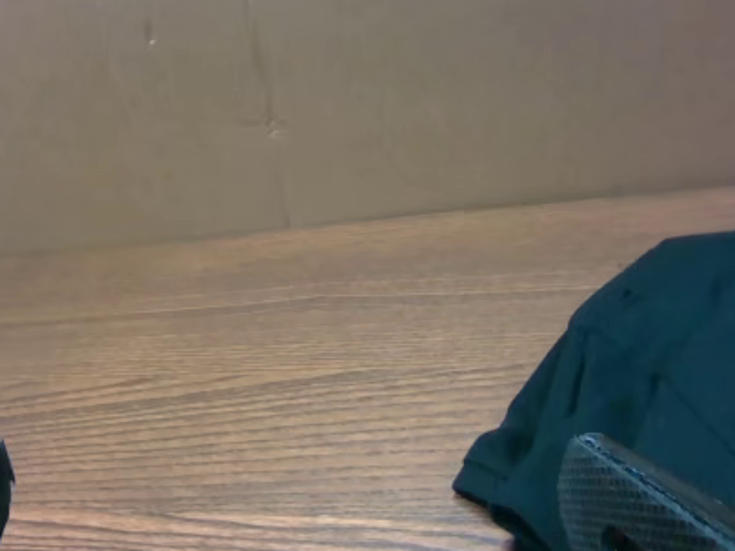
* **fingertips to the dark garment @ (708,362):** 12.6 in
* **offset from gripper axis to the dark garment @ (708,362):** 9.0 in right / 4.6 in down
